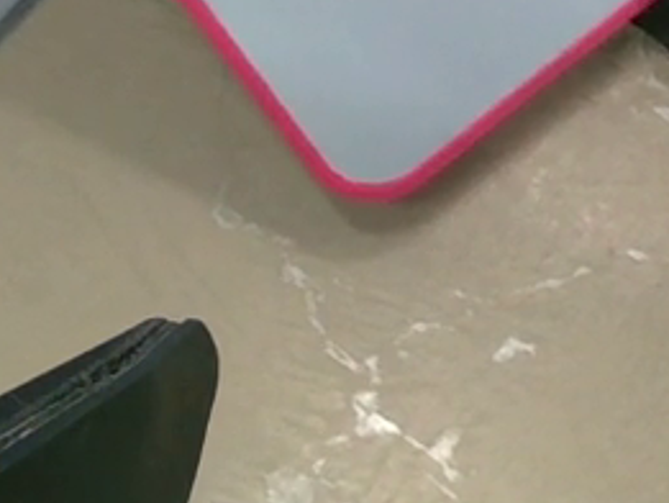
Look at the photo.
(1) checking depth order, the spot at pixel (534, 3) or the spot at pixel (165, 101) nearer the camera?
Solution: It looks like the spot at pixel (534, 3) is nearer.
(2) please estimate depth for the spot at pixel (647, 26)
[centimeters]
Solution: The spot at pixel (647, 26) sits about 37.4 centimetres away.
(3) Guess how far the spot at pixel (452, 165) is from the lens. [centimeters]
Solution: 37.7 centimetres.
(4) Please verify whether the lens is less than 20 centimetres from the spot at pixel (413, 183).
Solution: No.
(5) How far away does the spot at pixel (603, 275) sit from the point where this was shot, in centimeters?
Solution: It's 35.6 centimetres away.
